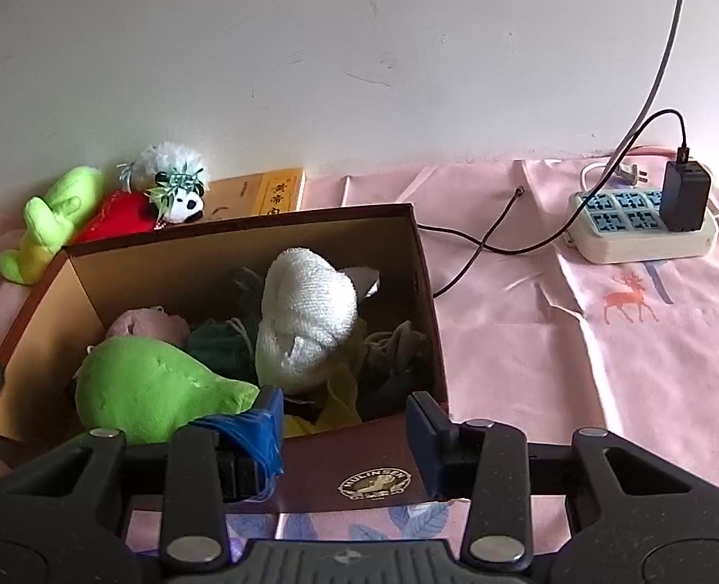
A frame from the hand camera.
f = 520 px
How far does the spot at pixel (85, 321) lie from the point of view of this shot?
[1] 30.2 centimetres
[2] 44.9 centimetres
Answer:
[2] 44.9 centimetres
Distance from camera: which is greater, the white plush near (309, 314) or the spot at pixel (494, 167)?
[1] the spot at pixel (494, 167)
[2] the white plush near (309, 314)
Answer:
[1] the spot at pixel (494, 167)
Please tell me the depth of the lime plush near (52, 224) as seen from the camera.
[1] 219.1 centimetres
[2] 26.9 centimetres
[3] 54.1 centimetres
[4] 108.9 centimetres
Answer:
[3] 54.1 centimetres
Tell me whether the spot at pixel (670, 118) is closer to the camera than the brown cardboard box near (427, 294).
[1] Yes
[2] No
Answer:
[2] No
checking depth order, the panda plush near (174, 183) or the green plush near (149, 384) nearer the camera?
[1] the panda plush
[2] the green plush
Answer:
[2] the green plush
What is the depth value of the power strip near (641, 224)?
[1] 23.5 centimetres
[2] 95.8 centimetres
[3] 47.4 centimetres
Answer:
[3] 47.4 centimetres
